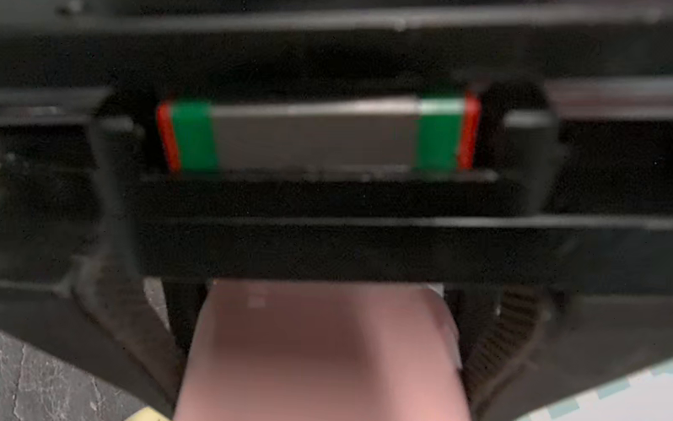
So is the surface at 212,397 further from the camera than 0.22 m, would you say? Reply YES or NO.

NO.

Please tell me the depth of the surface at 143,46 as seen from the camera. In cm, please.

5.2 cm.

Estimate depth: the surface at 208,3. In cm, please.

5.4 cm.

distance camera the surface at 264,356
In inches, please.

3.7 in.

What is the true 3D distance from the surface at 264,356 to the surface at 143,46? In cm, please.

5.7 cm.

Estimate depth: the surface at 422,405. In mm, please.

92 mm.

